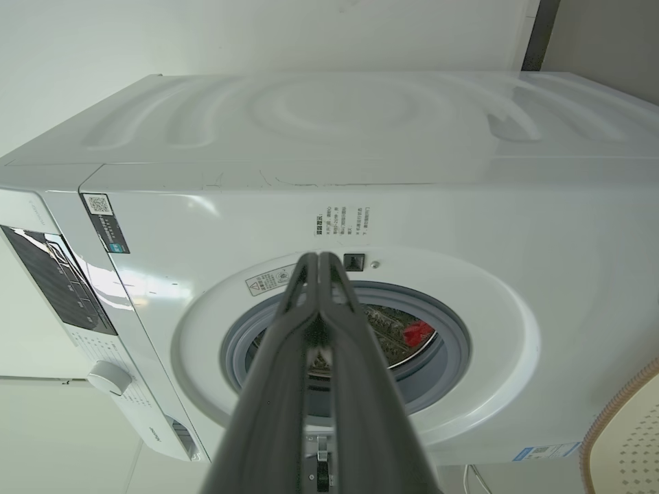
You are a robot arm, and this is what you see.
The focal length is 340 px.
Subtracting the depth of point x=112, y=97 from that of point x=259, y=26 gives 8.1 in.
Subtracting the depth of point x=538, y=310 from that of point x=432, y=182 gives -3.8 in.
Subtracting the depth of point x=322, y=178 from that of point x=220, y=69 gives 18.3 in.
